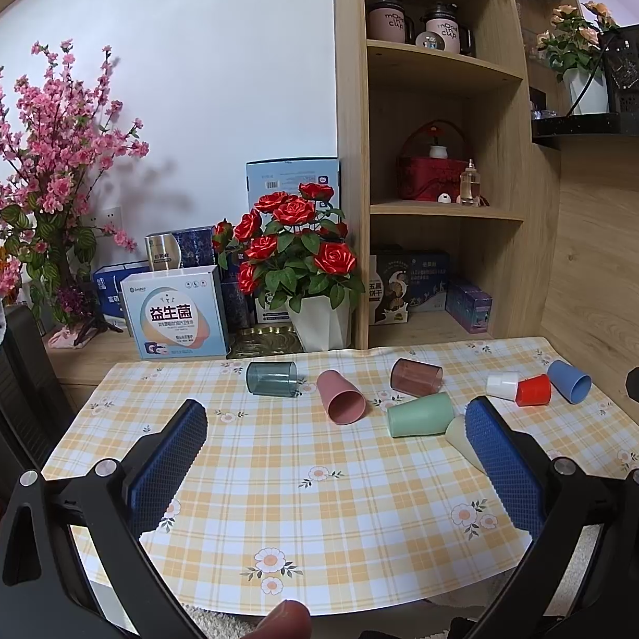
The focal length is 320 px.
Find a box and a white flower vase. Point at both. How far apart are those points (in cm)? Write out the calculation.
Box: at (175, 308), depth ≈ 73.4 cm
White flower vase: at (323, 327), depth ≈ 71.6 cm
Gap across the image ≈ 37.5 cm
Depth gap = 73.4 − 71.6 = 1.8 cm
Total distance = √(gap across the image² + depth gap²) = √(37.5² + 1.8²) = 37.5 cm
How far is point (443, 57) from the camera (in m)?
0.499
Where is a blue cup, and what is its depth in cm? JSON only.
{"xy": [572, 383], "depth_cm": 50.2}
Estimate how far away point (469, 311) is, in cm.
87.2
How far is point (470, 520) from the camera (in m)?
0.329
